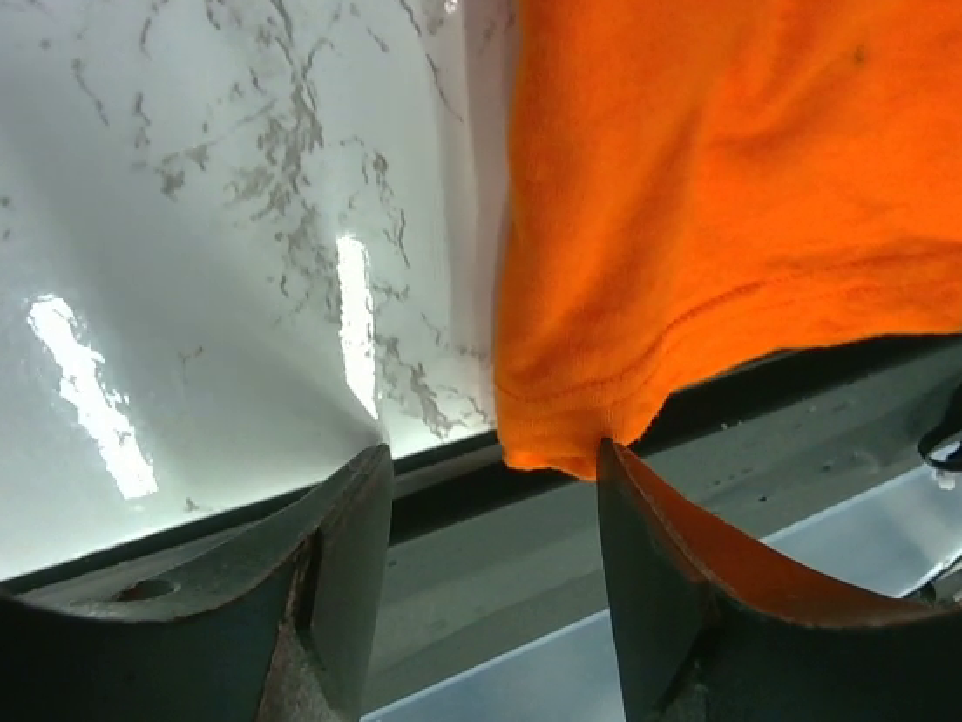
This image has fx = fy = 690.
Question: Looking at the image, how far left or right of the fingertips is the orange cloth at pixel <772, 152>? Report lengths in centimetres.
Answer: From here, 5.4 centimetres to the right.

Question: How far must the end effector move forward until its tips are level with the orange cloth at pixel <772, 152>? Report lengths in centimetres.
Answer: Still 3.4 centimetres.

